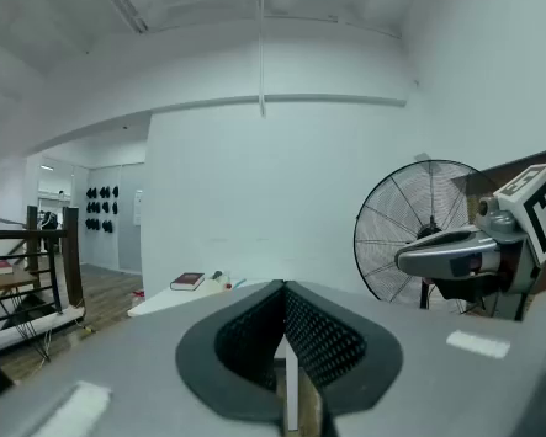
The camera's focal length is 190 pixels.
Q1. Could you check which is nearer to the camera, pixel [134, 201] or pixel [339, 154]?
A1. pixel [339, 154]

Q2. Estimate the distance between the camera and pixel [354, 222]. Report lengths in m. Leave out the unit.
A2. 1.22

Q3. Tell me the distance from the viewpoint to pixel [165, 158]. Report lengths in m. Leave out the unit.
A3. 1.31

Q4. Say the depth of pixel [159, 239]. Report lengths in m. Leave out the unit.
A4. 1.31

Q5. At what distance from the camera does pixel [280, 203] appear (m)? Leave out the unit.
A5. 1.26

